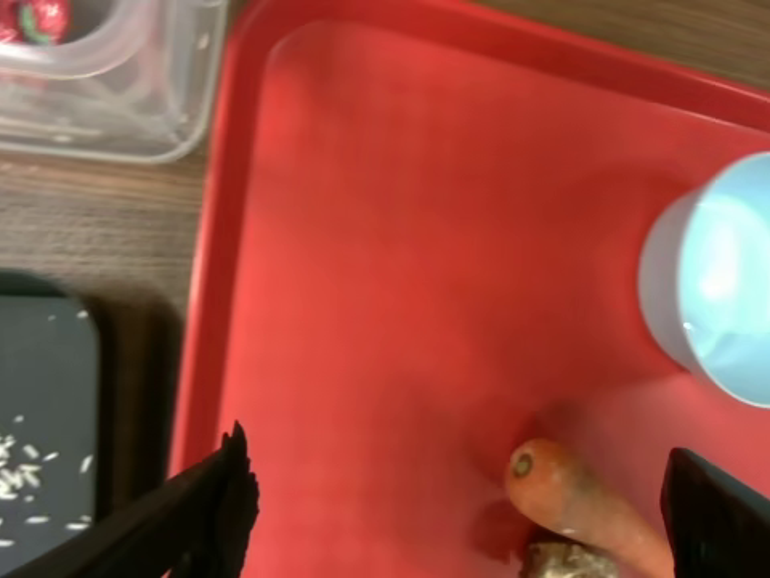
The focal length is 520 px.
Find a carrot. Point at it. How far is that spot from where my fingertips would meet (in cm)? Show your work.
Where the fingertips would meet: pixel (454, 475), depth: about 9.5 cm
Carrot: pixel (557, 490), depth: about 22.6 cm
Ahead = object depth - fingertip depth = 22.6 - 9.5 = 13.1 cm
Right of the fingertips: about 4.3 cm
Down from the fingertips: about 5.3 cm
Total distance = sqrt(ahead^2 + right^2 + down^2) = sqrt(13.1^2 + 4.3^2 + 5.3^2) = 14.8 cm
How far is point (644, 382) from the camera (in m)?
0.278
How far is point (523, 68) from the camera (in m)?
0.255
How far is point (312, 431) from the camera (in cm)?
22.8
